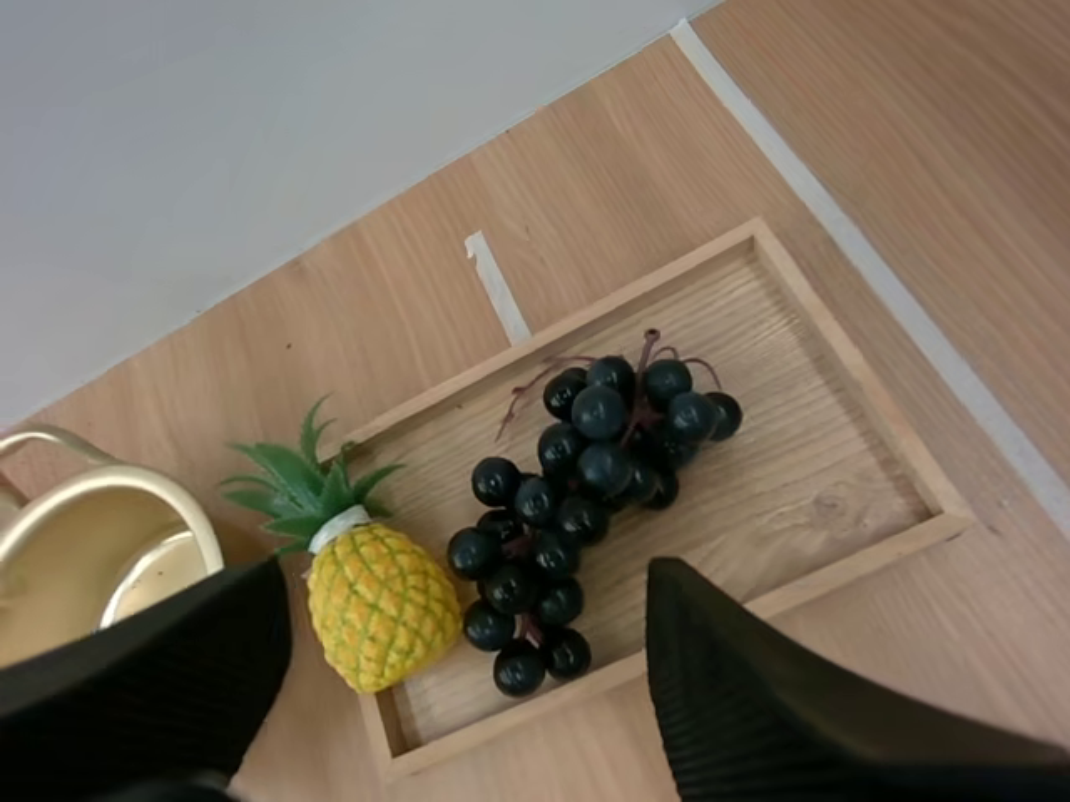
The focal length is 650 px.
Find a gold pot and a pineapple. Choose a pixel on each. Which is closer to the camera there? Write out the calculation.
Gold pot: pixel (117, 538), depth ≈ 35.2 cm
Pineapple: pixel (385, 609), depth ≈ 25.3 cm
Comparison: 25.3 < 35.2
Closer to the camera: pineapple
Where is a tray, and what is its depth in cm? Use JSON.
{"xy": [826, 488], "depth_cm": 26.9}
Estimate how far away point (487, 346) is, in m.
0.351
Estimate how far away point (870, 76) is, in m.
0.330
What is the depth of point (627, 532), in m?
0.289
